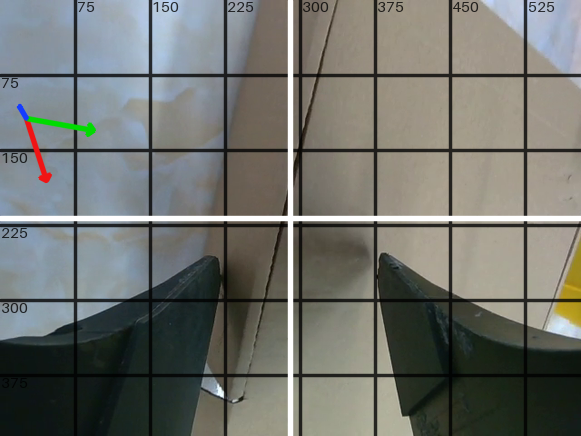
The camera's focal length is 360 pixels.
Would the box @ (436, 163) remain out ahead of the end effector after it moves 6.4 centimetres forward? no
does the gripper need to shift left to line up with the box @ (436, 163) no
